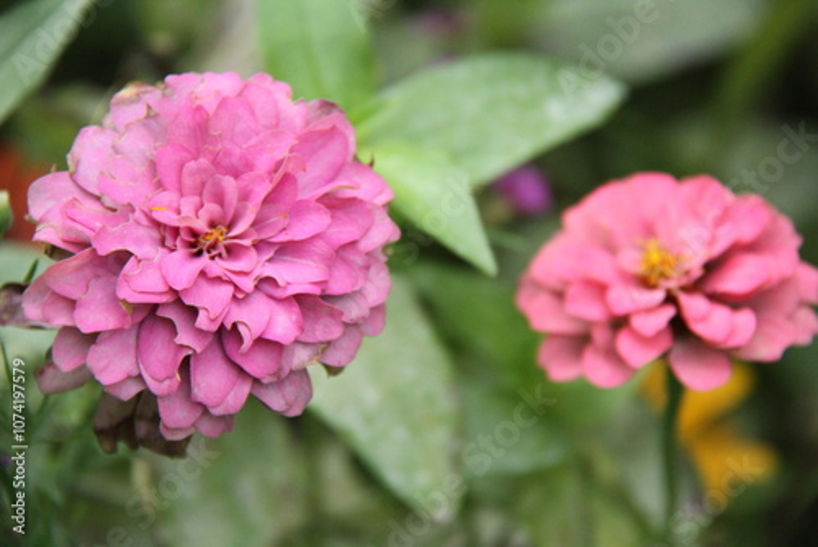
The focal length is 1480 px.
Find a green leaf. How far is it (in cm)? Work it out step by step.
Position in the image: (489, 110)
Endpoints: (359, 126), (620, 97)
Size in the image = √((620 - 359)² + (126 - 97)²) = 263 px
Physical size ≈ 6.9 cm
Distance = focal length × physical size / size in the image = 1480 × 6.9 / 263 = 38.8 cm
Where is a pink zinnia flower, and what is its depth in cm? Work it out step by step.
Position in the image: (211, 248)
Endpoints: (41, 372), (352, 153)
Size in the image = √((352 - 41)² + (372 - 153)²) = 380 px
Physical size ≈ 7.2 cm
Distance = focal length × physical size / size in the image = 1480 × 7.2 / 380 = 28.0 cm
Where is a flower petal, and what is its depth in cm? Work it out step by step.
Position in the image: (642, 346)
Endpoints: (617, 348), (671, 343)
Size in the image = √((671 - 617)² + (348 - 343)²) = 54 px
Physical size ≈ 1.1 cm
Distance = focal length × physical size / size in the image = 1480 × 1.1 / 54 = 30.1 cm
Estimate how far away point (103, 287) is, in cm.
27.7
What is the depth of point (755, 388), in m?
0.479
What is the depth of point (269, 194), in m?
0.285
